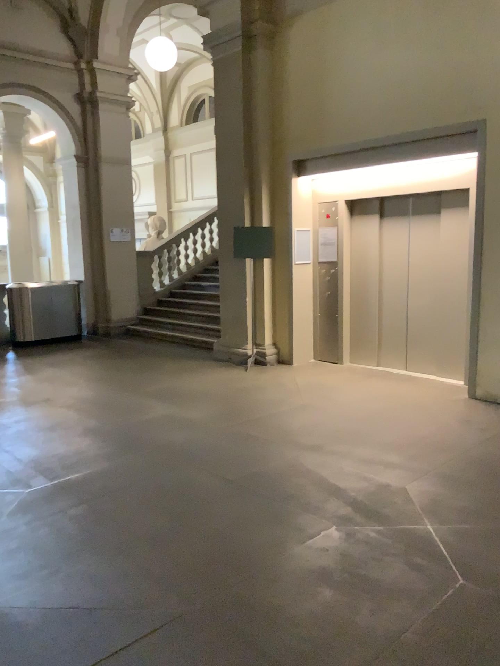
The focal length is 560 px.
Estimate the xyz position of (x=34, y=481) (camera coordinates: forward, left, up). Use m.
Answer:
(3.67, 1.42, -1.03)

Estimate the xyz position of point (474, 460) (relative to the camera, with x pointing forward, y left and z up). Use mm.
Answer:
(3883, -1574, -944)

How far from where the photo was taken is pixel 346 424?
4723 mm

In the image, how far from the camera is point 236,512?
3.22 meters

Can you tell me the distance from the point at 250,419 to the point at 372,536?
2.13 meters

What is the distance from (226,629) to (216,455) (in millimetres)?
1893

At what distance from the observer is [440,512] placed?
3.17m

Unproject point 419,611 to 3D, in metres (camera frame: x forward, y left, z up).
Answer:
(2.33, -0.72, -1.20)

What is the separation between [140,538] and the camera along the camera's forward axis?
2.94 metres

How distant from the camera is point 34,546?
288 cm

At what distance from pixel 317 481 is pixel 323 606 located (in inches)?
49.9

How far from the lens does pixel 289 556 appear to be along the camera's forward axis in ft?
9.04

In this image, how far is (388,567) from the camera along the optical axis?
2.65 meters

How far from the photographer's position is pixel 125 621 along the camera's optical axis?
90.6 inches

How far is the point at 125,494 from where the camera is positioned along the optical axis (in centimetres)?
346

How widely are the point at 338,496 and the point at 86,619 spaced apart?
1.65 meters
